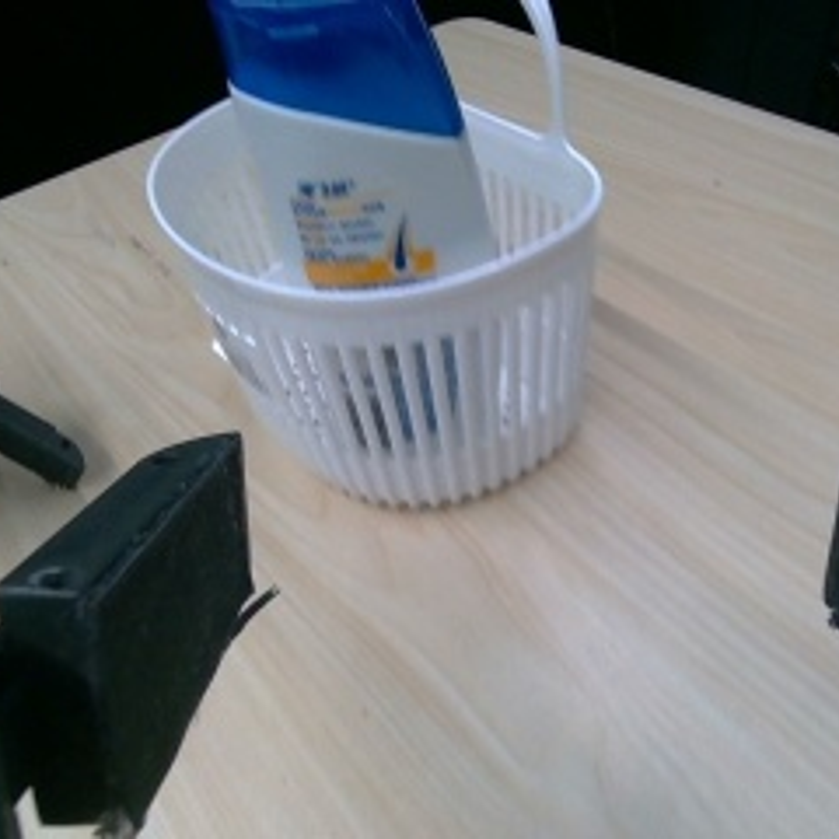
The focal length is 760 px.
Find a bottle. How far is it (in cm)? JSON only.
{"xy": [347, 117], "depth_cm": 17.4}
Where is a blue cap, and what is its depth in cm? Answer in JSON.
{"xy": [337, 61], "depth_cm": 16.6}
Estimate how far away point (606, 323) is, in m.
0.334
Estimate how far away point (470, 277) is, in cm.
19.7
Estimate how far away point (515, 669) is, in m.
0.230
